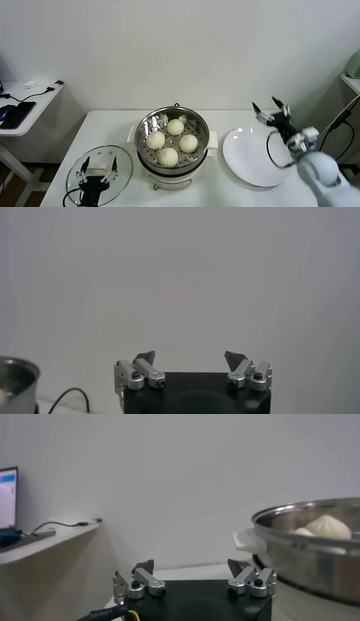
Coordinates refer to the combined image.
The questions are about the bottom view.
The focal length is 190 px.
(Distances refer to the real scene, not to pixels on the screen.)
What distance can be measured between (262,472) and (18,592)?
107.8cm

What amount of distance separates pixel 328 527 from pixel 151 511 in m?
0.504

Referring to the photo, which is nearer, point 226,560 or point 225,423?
point 225,423

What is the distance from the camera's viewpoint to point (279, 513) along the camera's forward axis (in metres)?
0.384

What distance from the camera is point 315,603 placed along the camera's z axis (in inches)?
8.73

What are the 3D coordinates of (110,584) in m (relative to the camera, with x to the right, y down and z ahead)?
(-0.282, 0.261, 0.735)

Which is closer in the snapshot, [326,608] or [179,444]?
[326,608]

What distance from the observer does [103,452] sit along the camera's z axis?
0.649 meters

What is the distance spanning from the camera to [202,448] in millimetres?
603

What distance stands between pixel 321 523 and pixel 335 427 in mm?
384

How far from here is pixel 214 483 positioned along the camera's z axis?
61.9cm

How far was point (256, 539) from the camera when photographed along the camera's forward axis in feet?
0.950

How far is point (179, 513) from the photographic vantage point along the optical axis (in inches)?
25.70

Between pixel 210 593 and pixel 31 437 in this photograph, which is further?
pixel 31 437

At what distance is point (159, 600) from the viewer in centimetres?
14.6

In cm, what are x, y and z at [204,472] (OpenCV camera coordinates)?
(7.6, -15.7, 61.7)

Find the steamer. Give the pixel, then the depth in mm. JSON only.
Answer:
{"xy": [315, 546], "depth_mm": 204}

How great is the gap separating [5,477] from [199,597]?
0.904 metres
